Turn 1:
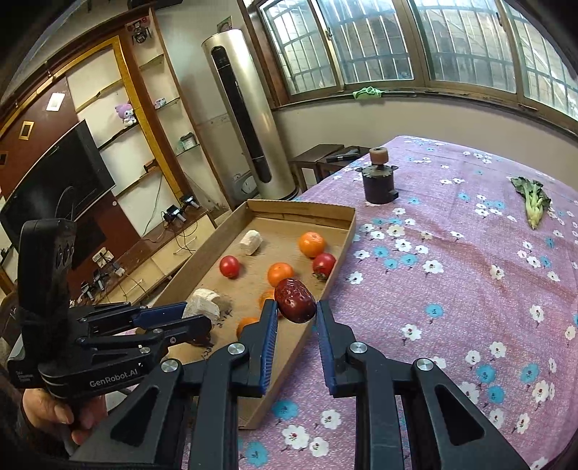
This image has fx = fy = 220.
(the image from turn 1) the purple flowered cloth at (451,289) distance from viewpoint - 20.5 cm.
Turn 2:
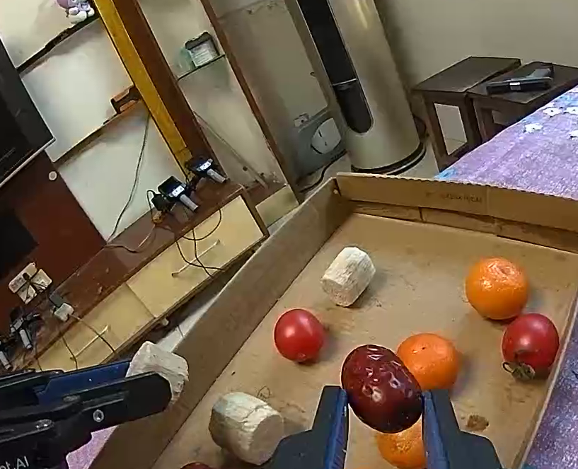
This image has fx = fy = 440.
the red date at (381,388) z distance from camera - 11.1 cm.
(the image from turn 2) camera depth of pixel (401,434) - 16.8 cm.
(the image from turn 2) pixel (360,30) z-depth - 167.9 cm.
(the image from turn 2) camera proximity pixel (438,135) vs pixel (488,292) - Pixel (488,292).
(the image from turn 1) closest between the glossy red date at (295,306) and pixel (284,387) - The glossy red date at (295,306).
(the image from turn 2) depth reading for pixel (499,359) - 20.3 cm.
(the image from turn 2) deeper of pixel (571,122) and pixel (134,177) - Pixel (134,177).
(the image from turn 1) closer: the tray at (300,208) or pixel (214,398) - Pixel (214,398).
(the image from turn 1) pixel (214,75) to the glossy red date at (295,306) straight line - 208.7 cm.
